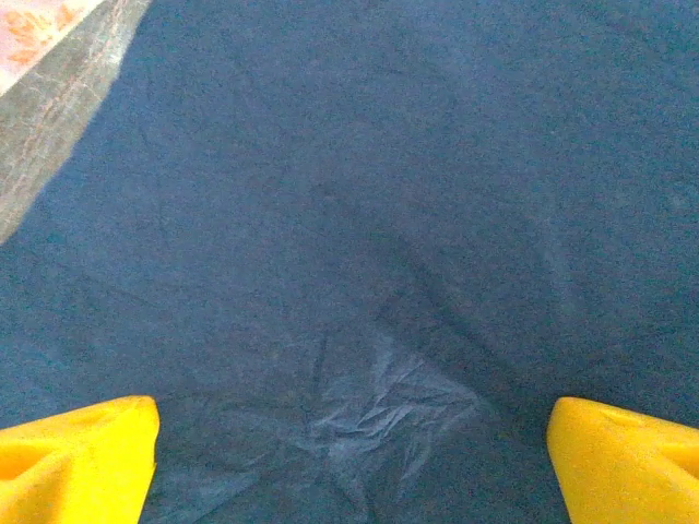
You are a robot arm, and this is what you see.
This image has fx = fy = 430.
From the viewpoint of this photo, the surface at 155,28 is 10.3 centimeters away.
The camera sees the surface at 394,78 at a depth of 9.0 centimeters.
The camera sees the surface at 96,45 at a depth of 19.5 centimeters.
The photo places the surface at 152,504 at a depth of 8.8 centimeters.
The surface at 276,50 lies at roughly 9.4 centimeters from the camera.
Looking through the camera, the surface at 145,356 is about 9.1 centimeters away.
